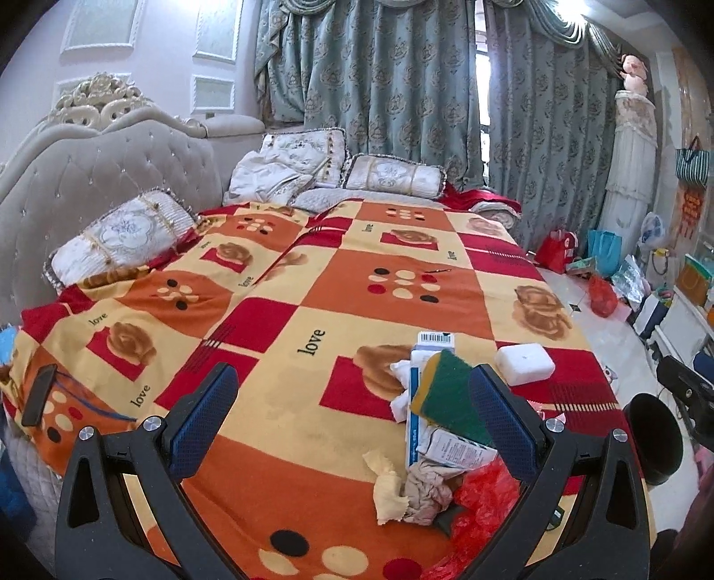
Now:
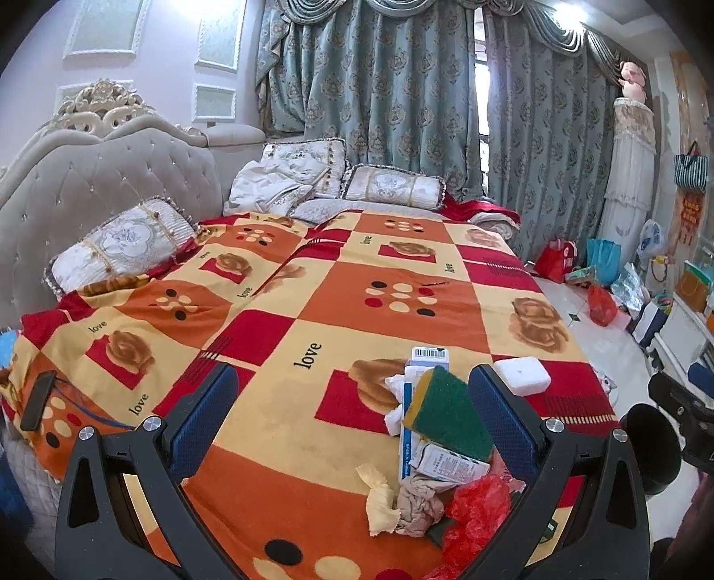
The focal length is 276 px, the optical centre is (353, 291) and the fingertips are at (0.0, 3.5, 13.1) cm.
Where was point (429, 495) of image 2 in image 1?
[437, 482]
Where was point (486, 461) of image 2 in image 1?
[493, 447]
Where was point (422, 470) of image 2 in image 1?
[431, 456]
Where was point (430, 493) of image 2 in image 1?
[438, 479]
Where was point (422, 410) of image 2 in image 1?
[429, 395]
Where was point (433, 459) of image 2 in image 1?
[442, 444]
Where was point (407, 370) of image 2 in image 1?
[413, 354]
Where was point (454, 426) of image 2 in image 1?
[462, 411]
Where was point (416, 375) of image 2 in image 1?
[422, 360]
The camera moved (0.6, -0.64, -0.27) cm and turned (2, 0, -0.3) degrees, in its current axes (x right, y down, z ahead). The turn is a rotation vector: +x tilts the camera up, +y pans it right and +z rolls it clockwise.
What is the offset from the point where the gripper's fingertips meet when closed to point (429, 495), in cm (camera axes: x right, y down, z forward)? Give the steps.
Match in image 1: (437, 482)
Lens distortion: too large to triangulate
Estimated depth ≈ 18.1 cm
Right of the camera ≈ 6.5 cm
Down from the camera ≈ 17.4 cm
Offset = (right, down, depth) − fingertips = (6.5, 17.4, 18.1) − (0.0, 3.5, 13.1) = (6.5, 13.9, 5.0) cm
If I closed now, would that point be between the fingertips? no
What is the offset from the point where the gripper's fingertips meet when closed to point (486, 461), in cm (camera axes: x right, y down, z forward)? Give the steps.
Match in image 1: (493, 447)
Lens distortion: too large to triangulate
Estimated depth ≈ 20.6 cm
Right of the camera ≈ 12.9 cm
Down from the camera ≈ 16.4 cm
Offset = (right, down, depth) − fingertips = (12.9, 16.4, 20.6) − (0.0, 3.5, 13.1) = (12.9, 12.9, 7.5) cm
If I closed now, would that point be between the fingertips? no
